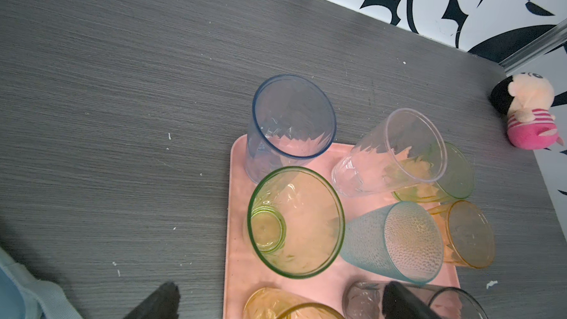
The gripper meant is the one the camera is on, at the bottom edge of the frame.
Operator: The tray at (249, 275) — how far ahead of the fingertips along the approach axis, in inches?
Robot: 5.2 in
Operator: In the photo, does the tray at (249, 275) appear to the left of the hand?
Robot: Yes
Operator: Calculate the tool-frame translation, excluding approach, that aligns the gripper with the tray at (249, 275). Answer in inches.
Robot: 1.4 in left / 5.8 in down
